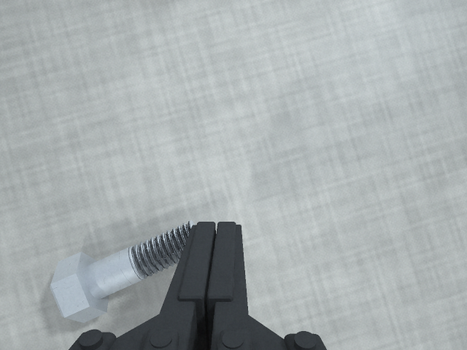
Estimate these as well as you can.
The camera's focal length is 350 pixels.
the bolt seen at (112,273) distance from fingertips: 4.8 centimeters
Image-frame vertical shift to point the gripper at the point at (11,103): up
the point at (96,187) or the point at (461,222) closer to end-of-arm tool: the point at (96,187)
